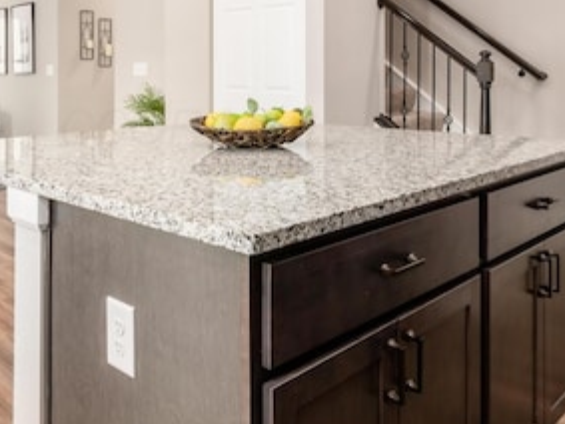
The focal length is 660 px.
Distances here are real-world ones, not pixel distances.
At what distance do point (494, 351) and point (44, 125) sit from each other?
7146mm

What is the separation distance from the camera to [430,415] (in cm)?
140

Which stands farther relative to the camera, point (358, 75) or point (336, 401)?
point (358, 75)

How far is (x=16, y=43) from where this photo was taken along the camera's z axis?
8020 mm

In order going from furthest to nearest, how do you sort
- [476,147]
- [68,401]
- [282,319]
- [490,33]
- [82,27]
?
[82,27] > [490,33] > [476,147] > [68,401] > [282,319]

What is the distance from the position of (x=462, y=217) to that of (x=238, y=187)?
51cm

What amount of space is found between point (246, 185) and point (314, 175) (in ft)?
0.67

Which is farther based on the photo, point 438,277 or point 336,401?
point 438,277

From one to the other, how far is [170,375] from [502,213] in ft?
2.98

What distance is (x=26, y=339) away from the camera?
1388mm

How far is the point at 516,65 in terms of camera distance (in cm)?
491

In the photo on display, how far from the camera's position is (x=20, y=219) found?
1.32m

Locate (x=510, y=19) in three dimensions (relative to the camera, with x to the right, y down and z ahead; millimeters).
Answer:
(1638, -1426, 4933)

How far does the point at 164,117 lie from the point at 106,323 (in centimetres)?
444

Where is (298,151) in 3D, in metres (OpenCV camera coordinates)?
(0.04, -0.18, 1.85)

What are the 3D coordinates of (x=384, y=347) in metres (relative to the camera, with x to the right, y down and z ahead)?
(0.17, 0.22, 1.20)

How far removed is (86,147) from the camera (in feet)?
5.80

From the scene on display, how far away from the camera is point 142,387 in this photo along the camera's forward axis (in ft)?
3.75

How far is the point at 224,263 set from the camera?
3.17ft

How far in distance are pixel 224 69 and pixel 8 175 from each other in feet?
12.1

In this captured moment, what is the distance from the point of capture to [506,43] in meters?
4.99

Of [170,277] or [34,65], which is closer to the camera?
[170,277]

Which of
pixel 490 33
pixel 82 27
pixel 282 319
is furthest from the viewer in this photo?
pixel 82 27
